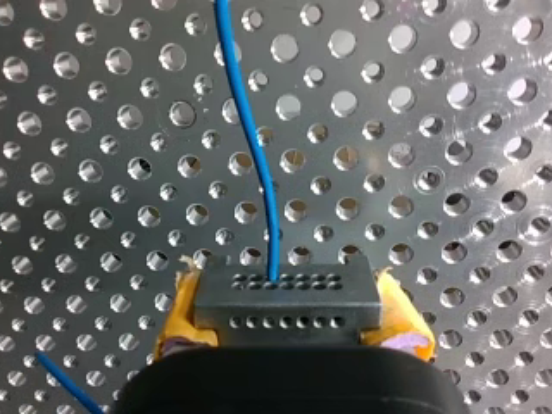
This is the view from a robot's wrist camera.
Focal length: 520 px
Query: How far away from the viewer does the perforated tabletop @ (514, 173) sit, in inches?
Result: 7.5
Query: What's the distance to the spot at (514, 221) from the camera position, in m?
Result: 0.196
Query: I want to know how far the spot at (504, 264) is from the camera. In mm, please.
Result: 203
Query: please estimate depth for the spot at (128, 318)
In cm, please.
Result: 22.9
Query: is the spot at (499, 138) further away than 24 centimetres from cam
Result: nope
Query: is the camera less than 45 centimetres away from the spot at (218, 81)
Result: yep
